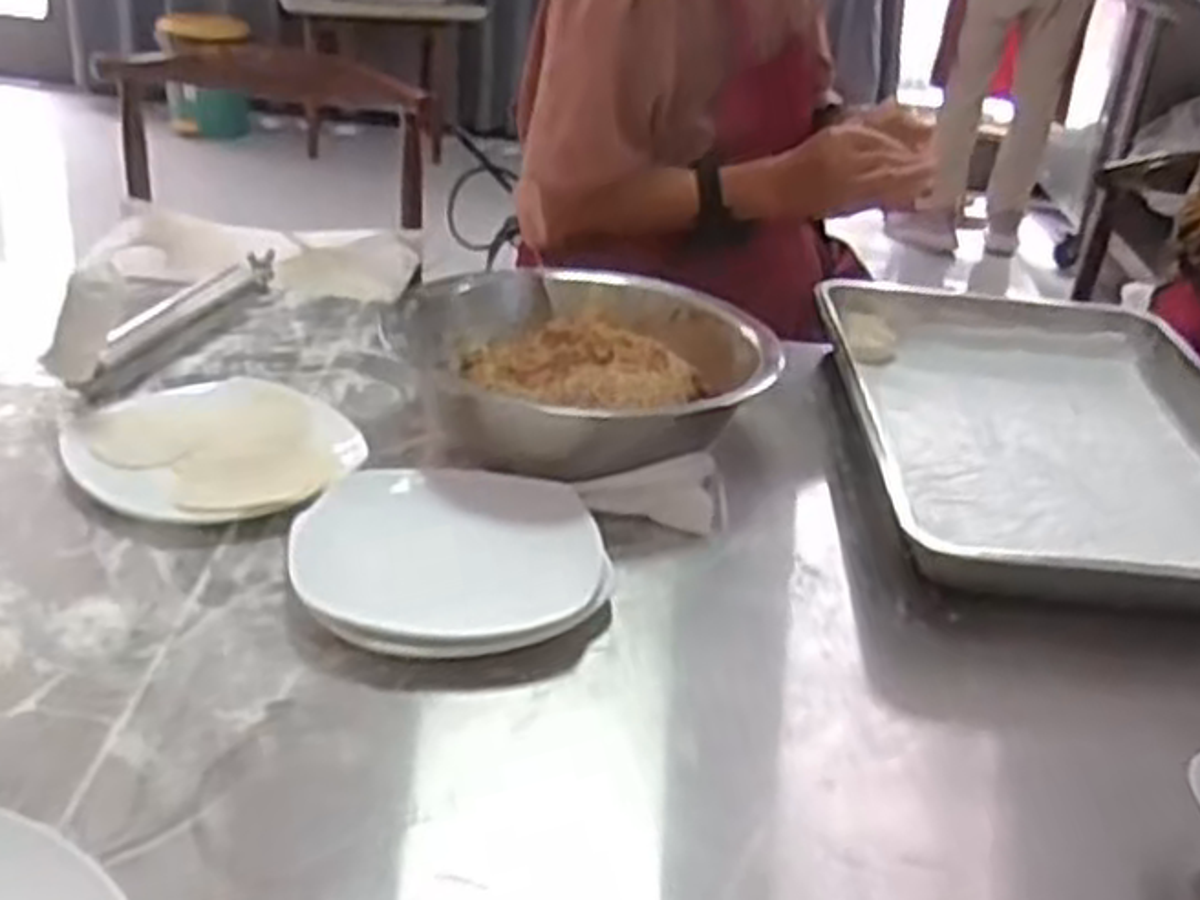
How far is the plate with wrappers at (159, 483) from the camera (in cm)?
85.4
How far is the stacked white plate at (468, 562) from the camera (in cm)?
76.2
